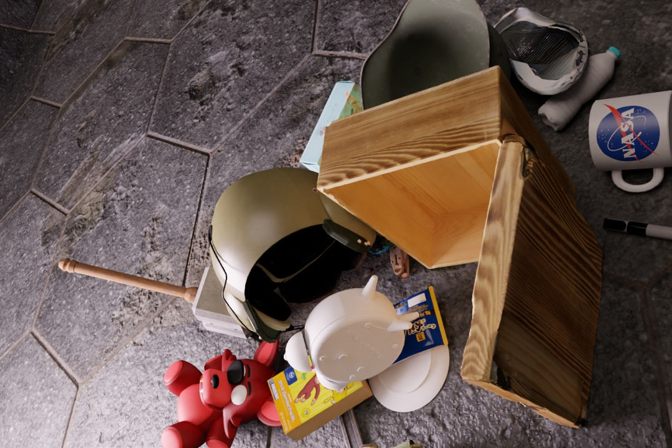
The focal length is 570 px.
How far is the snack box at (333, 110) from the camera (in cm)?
104.0
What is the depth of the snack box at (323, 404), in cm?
82.7
